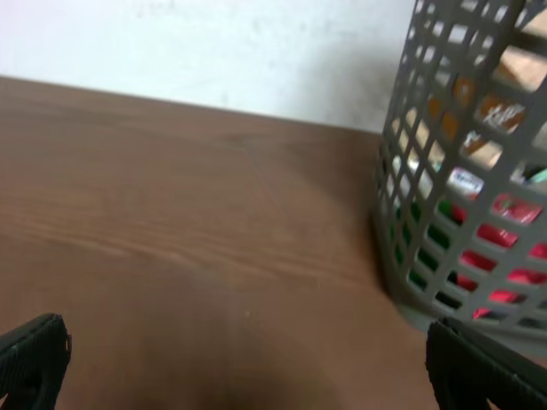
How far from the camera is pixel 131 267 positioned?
31.4 centimetres

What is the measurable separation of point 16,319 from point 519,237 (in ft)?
1.112

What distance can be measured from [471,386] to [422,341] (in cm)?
25.2

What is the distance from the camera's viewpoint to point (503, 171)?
21.0cm

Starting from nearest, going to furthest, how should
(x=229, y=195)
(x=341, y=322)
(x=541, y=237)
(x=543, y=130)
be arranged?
(x=543, y=130), (x=541, y=237), (x=341, y=322), (x=229, y=195)

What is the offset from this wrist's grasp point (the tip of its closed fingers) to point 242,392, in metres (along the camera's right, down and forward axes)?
(-0.013, 0.092, 0.152)

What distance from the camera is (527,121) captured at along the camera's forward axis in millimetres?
191

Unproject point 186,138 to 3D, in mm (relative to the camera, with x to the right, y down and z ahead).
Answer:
(-123, -94, 513)

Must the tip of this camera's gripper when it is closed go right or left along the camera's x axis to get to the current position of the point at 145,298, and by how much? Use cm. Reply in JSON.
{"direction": "left", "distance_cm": 9.6}

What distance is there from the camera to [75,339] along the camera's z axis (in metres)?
0.252

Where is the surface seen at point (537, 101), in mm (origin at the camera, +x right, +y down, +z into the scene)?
(126, -49, 185)

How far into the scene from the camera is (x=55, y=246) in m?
0.317

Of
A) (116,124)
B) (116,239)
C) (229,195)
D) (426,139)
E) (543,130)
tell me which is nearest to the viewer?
(543,130)

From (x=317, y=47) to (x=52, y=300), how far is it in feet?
1.576

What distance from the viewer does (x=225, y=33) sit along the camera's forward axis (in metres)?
0.545

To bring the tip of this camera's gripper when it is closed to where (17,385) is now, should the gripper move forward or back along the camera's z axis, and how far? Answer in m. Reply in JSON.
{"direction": "back", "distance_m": 0.020}

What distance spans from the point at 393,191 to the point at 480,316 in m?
0.123

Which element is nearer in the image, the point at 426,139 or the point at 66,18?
the point at 426,139

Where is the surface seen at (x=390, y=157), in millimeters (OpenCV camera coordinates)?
(115, -47, 376)

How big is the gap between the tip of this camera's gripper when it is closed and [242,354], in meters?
0.191

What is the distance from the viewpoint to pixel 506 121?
0.669 ft

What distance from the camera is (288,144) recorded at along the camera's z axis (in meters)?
0.547

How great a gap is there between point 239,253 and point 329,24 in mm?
375

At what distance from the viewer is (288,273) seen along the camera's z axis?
0.341 m

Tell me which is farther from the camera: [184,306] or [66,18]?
[66,18]

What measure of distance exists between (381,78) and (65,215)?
0.483 m

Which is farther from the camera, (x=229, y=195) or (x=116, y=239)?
(x=229, y=195)
